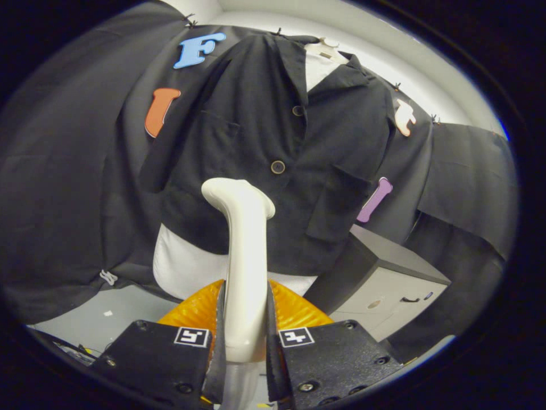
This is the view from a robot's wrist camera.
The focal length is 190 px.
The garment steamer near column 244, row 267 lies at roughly 122mm from the camera.
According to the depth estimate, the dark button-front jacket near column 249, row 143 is 292mm from the camera.
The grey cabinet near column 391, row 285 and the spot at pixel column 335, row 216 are 228mm apart.
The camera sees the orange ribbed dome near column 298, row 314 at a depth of 90mm.
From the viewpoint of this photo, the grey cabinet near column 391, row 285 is 310mm away.
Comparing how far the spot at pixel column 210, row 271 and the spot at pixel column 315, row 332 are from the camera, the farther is the spot at pixel column 210, row 271.
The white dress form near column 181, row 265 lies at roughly 328mm from the camera.
